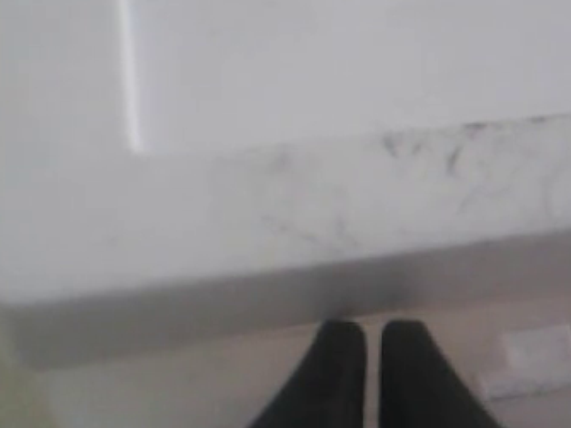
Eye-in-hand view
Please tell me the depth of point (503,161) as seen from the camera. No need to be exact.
5 inches from the camera.
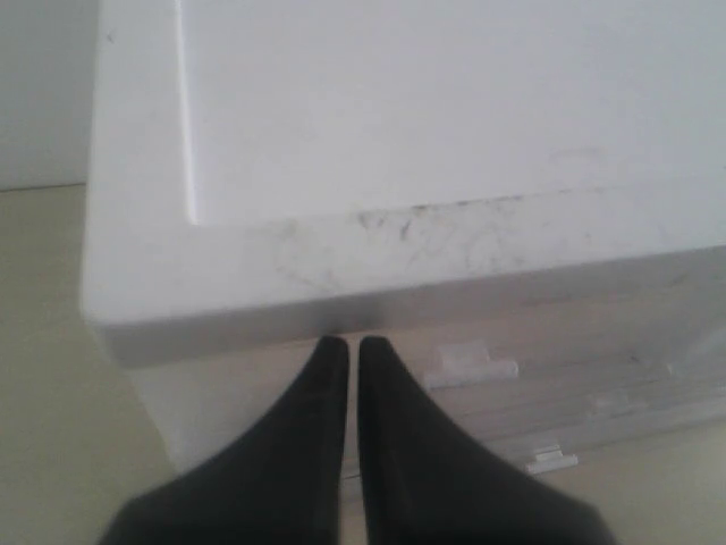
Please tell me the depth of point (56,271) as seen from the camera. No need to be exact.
15 inches from the camera.
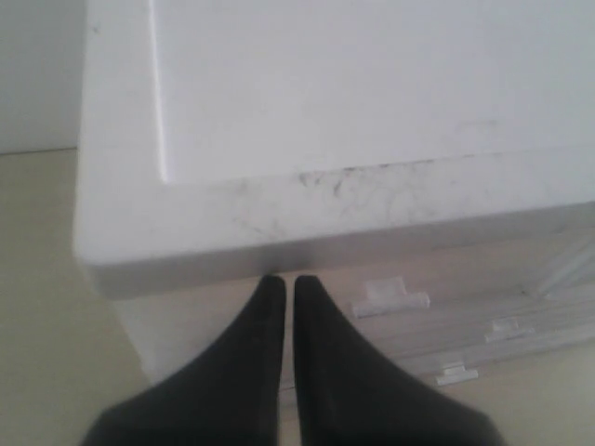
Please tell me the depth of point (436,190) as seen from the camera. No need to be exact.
5 inches from the camera.
